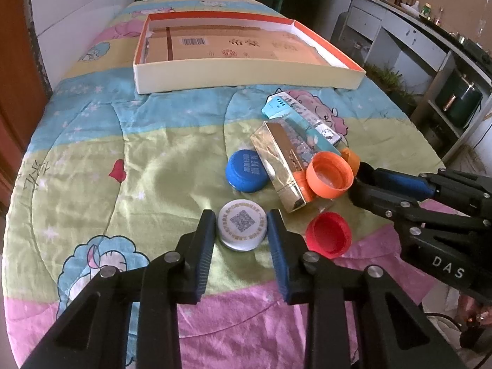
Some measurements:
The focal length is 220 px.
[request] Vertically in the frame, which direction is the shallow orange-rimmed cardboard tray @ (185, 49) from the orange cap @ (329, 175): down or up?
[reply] Up.
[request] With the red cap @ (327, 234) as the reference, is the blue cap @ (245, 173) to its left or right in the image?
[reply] Left.
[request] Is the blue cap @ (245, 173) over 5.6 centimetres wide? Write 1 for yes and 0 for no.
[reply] 0
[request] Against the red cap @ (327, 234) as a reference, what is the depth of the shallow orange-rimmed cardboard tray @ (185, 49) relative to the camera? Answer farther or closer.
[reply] Farther.
